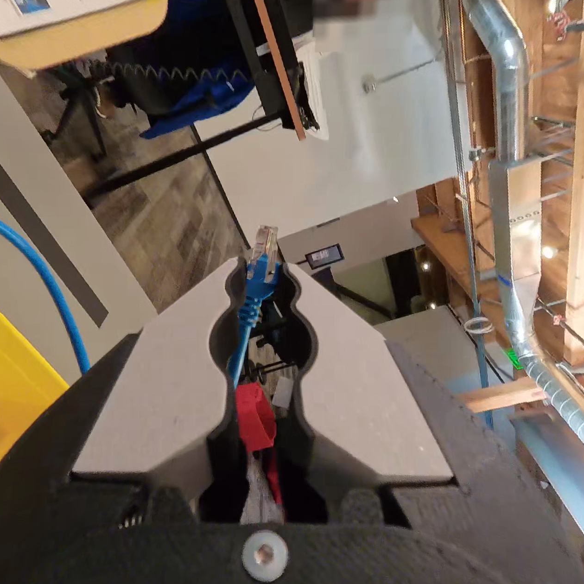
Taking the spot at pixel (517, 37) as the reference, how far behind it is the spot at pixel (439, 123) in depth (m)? 1.75
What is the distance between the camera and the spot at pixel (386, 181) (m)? 4.92
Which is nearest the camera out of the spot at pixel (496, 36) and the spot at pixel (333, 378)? spot at pixel (333, 378)
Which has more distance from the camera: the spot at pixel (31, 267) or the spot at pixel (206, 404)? spot at pixel (31, 267)
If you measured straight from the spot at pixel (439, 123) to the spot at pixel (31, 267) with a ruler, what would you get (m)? 4.97
